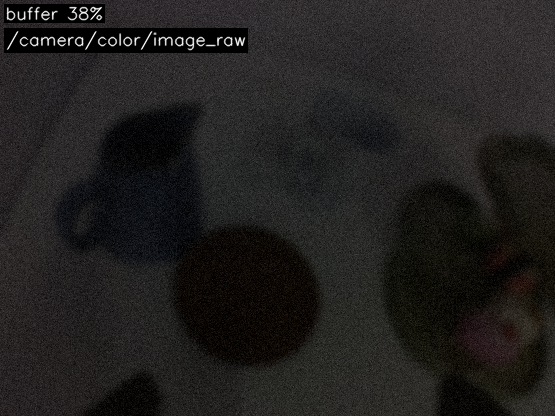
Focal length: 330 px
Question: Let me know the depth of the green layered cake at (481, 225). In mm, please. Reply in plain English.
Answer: The green layered cake at (481, 225) sits about 354 millimetres away.

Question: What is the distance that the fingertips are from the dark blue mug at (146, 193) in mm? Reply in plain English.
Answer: Something like 148 millimetres.

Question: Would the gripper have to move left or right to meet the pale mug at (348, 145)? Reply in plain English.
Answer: Pretty sure it's right.

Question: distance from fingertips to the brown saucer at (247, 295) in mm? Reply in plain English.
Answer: Around 149 millimetres, I'd say.

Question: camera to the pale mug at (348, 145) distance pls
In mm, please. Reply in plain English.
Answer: Around 230 millimetres.

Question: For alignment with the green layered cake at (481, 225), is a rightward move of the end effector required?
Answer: yes

